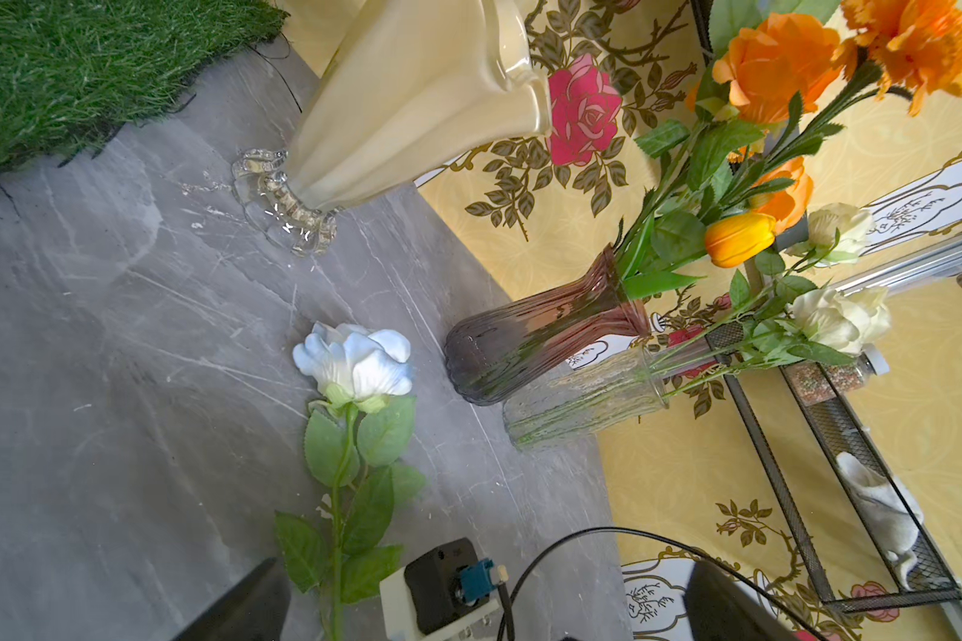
If a portrait-mode effect kept the foreground crisp and blurred the background, which of the cream-amber vase or the flower @ <583, 97> would end up sharper? the cream-amber vase
If someone looked at this image through the back of the sheet, on which side of the flower @ <583, 97> would they see the cream-amber vase, right or left? right
Which way do you tap the cream-amber vase, right or left in this view, to close the gap between it and the flower @ <583, 97>? right
Moving the cream-amber vase and the flower @ <583, 97> only sideways so that one eclipses the other as seen from the camera, which does the eclipsing, the flower @ <583, 97> or the cream-amber vase? the cream-amber vase
